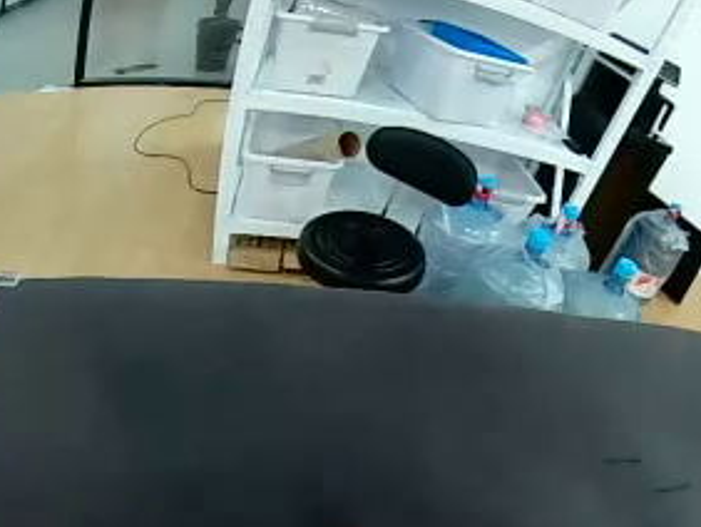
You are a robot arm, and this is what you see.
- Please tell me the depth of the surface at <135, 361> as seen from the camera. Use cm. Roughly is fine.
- Approximately 35 centimeters.
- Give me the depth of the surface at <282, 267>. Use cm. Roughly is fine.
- About 169 centimeters.
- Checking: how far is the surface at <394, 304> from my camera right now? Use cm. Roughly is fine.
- Roughly 46 centimeters.
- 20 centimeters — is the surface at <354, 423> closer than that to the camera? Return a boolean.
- False
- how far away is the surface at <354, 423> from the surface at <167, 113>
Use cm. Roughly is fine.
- That's roughly 267 centimeters.
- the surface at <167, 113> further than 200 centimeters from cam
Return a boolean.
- True
